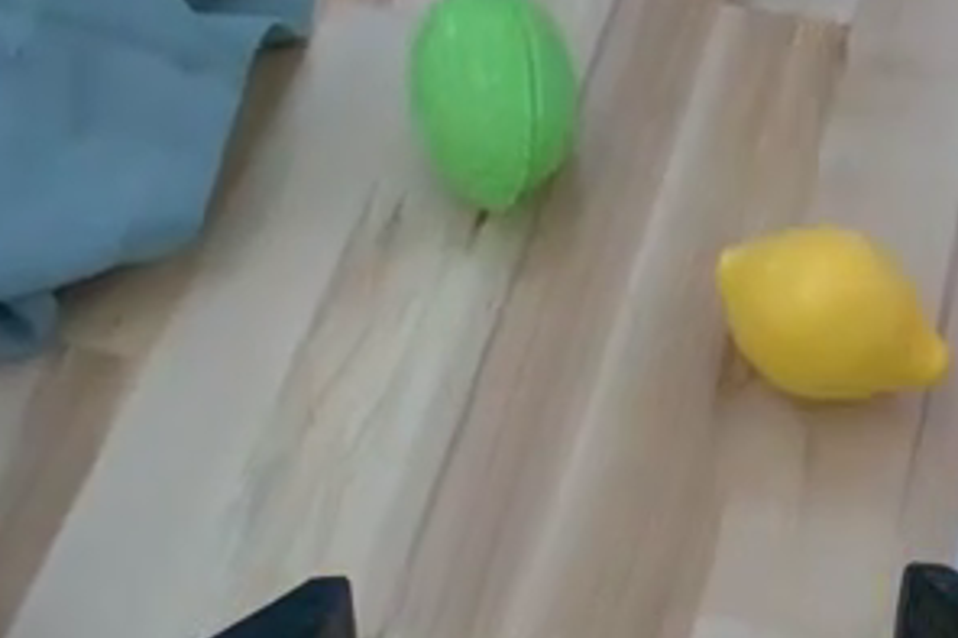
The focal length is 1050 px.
Input: From the camera's view, is the claim 'the yellow lemon is not left of the green fruit at (496, 79)' mistaken?
Output: No
Input: To centre the yellow lemon, which direction would be counterproductive to pan, right or left?
Output: Left
Input: If the robot collected items in top-down order as shown in the photo, which of the green fruit at (496, 79) or the yellow lemon would be collected earlier?
Output: The green fruit
